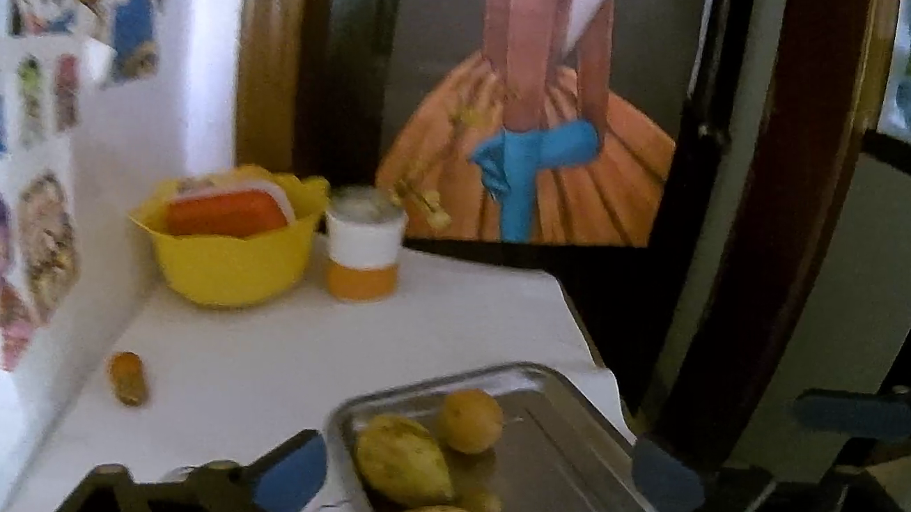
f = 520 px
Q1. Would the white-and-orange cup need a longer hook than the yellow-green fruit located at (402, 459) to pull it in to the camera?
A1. yes

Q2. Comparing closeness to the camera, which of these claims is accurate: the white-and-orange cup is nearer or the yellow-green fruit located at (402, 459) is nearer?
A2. the yellow-green fruit is nearer

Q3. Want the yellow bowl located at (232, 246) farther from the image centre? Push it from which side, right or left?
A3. right

